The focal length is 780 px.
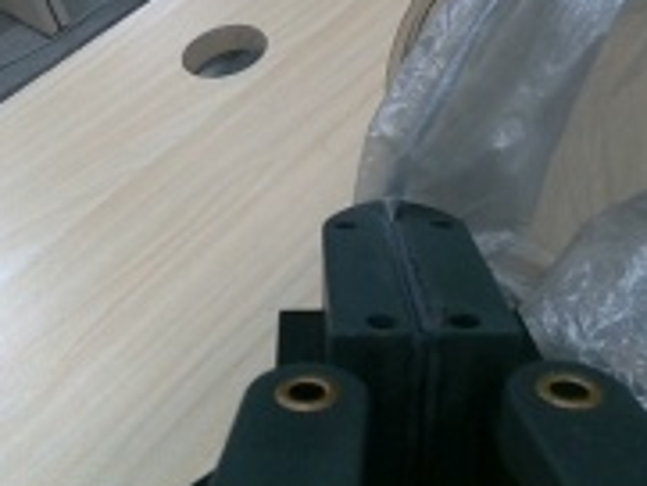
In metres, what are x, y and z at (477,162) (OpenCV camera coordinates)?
(0.028, -0.015, 0.141)

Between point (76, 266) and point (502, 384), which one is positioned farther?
point (76, 266)

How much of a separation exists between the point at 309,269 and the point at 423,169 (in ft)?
0.62

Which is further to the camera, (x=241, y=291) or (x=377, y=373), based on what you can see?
(x=241, y=291)

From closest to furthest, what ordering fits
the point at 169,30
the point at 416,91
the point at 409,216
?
the point at 409,216
the point at 416,91
the point at 169,30

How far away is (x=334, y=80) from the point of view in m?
0.40

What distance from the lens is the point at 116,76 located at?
17.28 inches

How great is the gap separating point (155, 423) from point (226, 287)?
0.06 metres

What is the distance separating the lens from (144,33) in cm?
46.4

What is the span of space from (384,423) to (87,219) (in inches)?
12.12

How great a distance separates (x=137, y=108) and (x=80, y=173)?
0.05 metres

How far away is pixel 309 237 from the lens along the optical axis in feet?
1.10

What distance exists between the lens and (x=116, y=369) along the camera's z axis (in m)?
0.31

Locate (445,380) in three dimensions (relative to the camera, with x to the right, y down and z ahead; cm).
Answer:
(1.3, 1.4, 8.1)

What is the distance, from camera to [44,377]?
12.23 inches

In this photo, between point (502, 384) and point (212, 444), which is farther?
point (212, 444)

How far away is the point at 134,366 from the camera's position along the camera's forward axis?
30.7 cm

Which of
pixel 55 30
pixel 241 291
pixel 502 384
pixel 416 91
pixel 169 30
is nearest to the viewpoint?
pixel 502 384

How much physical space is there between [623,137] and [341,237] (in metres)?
0.09

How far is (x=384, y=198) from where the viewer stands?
5.16 inches

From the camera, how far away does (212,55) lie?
459mm

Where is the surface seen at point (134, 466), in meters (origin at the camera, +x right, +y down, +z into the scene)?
(-0.067, 0.079, 0.279)

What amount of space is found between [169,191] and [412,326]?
0.30 meters
